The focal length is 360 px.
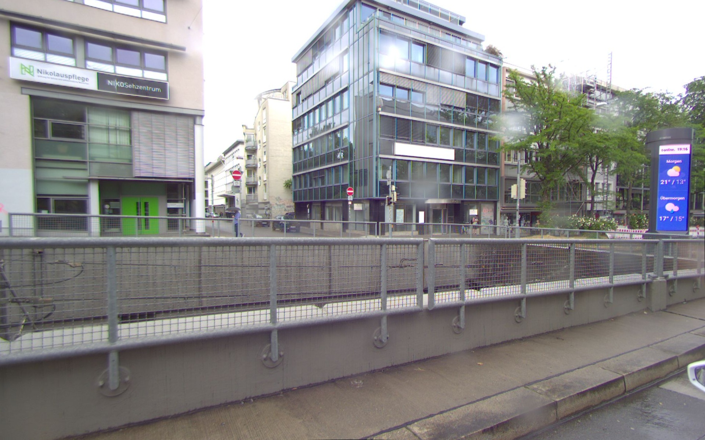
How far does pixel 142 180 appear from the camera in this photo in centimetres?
2087

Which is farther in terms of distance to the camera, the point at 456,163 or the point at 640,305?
the point at 456,163

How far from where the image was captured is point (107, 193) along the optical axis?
791 inches

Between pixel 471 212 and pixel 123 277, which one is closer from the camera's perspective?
pixel 123 277

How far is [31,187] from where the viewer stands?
678 inches

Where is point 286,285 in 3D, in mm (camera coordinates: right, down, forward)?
(-2111, 1864, 11136)

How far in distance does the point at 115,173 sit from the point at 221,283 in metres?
13.3

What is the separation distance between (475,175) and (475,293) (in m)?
19.4

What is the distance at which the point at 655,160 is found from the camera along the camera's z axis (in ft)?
48.0

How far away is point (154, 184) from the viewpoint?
21214 millimetres

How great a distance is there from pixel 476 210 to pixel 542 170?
6.57 metres

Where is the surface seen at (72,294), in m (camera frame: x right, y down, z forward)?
(-6.63, 1.63, 8.48)

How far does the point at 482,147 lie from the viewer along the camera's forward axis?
110ft

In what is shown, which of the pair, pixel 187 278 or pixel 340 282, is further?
pixel 340 282

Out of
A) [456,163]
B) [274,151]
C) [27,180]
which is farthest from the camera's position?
[274,151]

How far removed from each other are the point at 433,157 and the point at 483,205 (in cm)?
810

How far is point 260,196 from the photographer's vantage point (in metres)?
56.4

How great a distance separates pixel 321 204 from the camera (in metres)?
36.3

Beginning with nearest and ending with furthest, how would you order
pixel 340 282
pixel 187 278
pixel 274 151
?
pixel 187 278 → pixel 340 282 → pixel 274 151

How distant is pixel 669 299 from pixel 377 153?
22.1 metres

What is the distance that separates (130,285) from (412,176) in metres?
24.7

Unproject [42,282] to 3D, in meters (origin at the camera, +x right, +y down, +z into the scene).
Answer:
(-7.09, 1.30, 8.20)

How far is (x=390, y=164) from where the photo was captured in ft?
92.6
